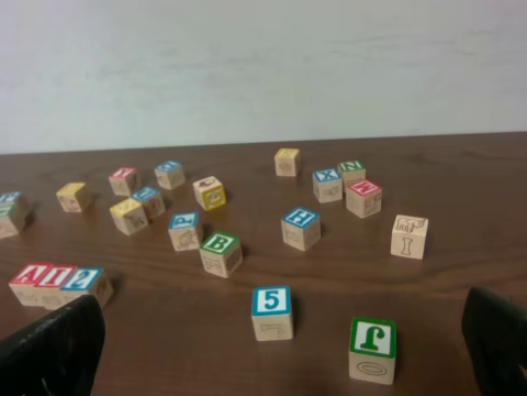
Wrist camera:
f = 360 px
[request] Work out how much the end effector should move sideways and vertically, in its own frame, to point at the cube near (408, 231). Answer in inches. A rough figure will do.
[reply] right 5, down 4
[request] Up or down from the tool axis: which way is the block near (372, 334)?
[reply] down
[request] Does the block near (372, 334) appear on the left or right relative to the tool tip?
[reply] right
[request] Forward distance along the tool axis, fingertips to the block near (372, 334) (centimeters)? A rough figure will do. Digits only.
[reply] 11
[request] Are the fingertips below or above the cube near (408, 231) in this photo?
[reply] below
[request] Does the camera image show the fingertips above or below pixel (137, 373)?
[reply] above
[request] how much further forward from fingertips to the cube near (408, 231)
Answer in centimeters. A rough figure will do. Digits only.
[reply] 22
